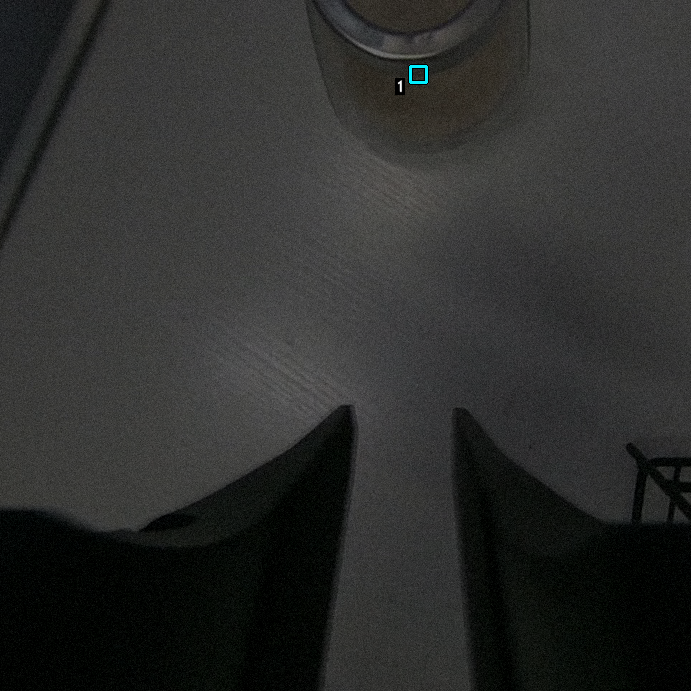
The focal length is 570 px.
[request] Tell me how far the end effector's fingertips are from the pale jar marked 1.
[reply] Roughly 11.8 centimeters.
